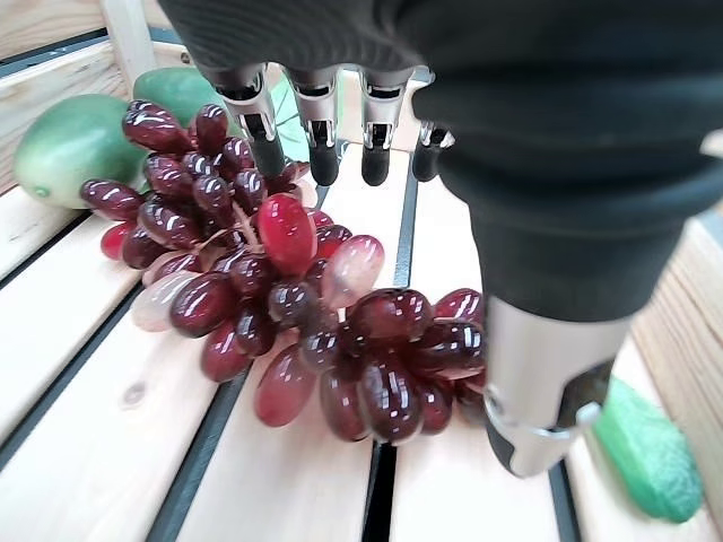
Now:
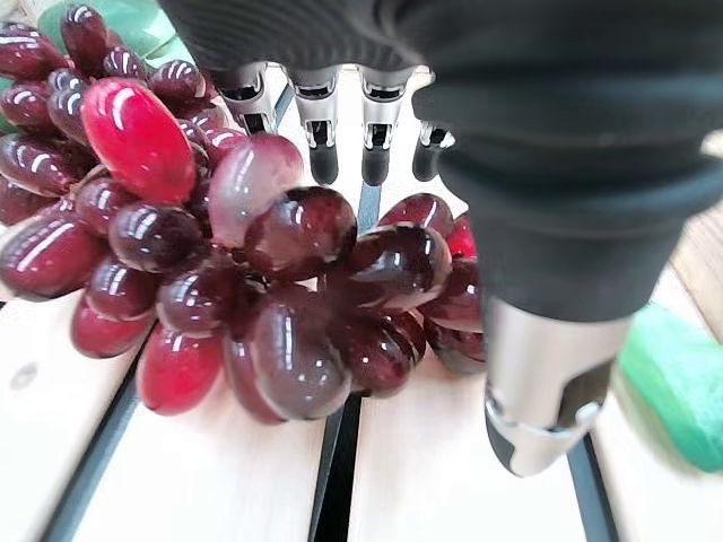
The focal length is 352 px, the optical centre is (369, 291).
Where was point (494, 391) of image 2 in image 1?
on the gripper
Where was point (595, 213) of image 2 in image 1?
on the gripper
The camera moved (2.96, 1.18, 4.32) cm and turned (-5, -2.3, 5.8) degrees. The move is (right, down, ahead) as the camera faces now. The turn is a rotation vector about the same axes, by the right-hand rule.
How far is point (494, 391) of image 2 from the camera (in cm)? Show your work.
Match in image 1: it moves with the camera, so can't triangulate
Depth by eye ≈ 7.3 cm
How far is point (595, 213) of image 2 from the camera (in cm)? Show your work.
Match in image 1: it moves with the camera, so can't triangulate
Depth by eye ≈ 4.6 cm
